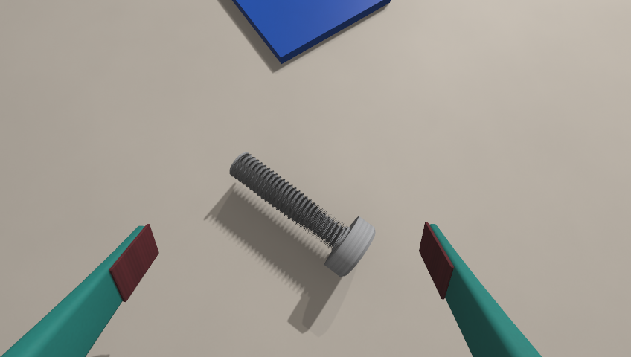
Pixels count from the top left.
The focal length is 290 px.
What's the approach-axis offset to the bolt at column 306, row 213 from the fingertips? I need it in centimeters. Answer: 2.6 centimeters
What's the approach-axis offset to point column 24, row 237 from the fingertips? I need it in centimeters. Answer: 3.2 centimeters
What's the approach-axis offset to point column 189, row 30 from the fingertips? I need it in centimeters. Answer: 12.9 centimeters
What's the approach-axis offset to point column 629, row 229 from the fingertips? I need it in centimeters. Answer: 4.3 centimeters
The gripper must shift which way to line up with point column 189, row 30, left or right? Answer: Left
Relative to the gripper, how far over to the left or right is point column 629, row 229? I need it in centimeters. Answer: Right: 19.8 centimeters
